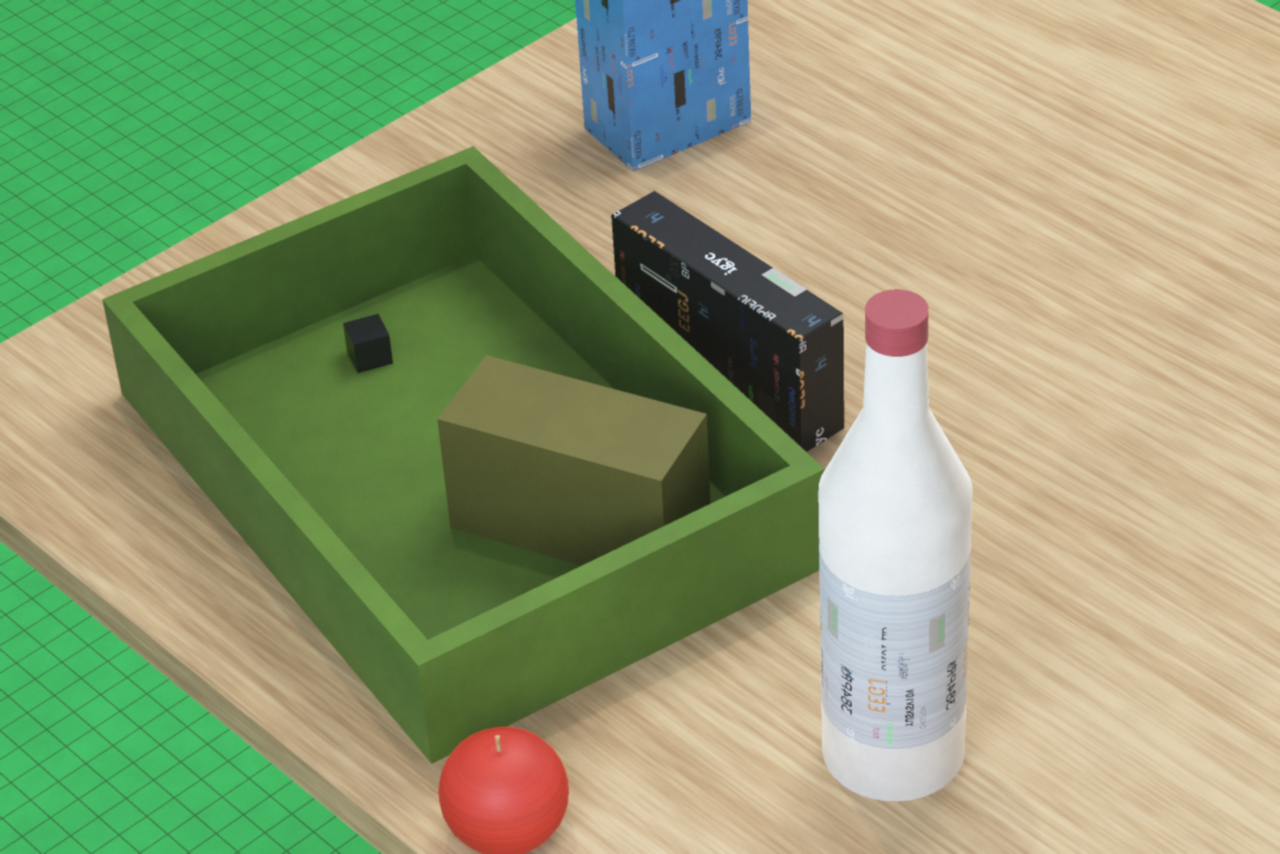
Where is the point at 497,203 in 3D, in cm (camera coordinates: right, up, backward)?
(-8.9, 13.9, -193.3)

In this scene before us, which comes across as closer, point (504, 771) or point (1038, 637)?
point (504, 771)

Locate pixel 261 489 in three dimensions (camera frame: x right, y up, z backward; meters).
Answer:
(-0.211, -0.035, -1.736)

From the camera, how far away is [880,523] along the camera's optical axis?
150.7 cm

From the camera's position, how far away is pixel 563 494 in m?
1.742

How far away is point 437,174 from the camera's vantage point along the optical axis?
6.377 feet

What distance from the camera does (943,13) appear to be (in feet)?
7.173

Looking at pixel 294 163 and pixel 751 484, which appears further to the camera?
pixel 294 163

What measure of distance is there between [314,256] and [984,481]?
1.439ft

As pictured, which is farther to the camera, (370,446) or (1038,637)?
(370,446)

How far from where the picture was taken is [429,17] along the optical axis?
3762mm

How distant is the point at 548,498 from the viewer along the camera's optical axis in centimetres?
175.0

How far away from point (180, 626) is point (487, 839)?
27.0cm

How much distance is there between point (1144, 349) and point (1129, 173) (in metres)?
0.181

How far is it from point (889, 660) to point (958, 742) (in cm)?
9.2

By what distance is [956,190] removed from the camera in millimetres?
2030

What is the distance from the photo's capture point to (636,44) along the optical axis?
78.77 inches
